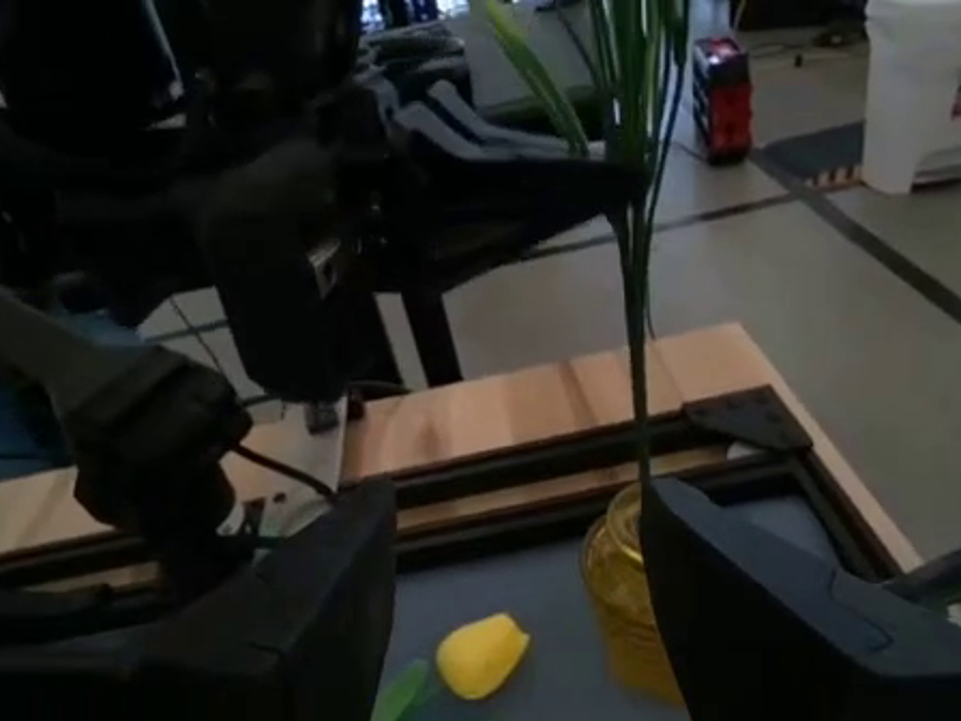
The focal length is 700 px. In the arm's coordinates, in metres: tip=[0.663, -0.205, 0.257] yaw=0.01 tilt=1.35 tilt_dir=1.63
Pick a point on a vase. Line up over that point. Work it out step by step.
Vase: pixel (625, 580)
Spot straight below the gripper: below the picture
Offset right in the picture ≈ 0.023 m
Offset up in the picture ≈ 0.125 m
Picture right, in the arm's axes = (cos(yaw), sin(yaw)) = (cos(0.01), sin(0.01)) = (1.000, 0.010)
Picture up, in the arm's axes = (-sin(yaw), cos(yaw)) = (-0.010, 1.000)
Move = offset right × picture right + offset up × picture up = 0.023 × (1.000, 0.010) + 0.125 × (-0.010, 1.000) = (0.022, 0.125) m
New position = tip + move = (0.663, -0.205) + (0.022, 0.125) = (0.685, -0.080) m
Length of the move = √(0.022² + 0.125²) = 0.127 m
Lined up already (within 0.02 m)? 0.127 ≥ 0.02, so no
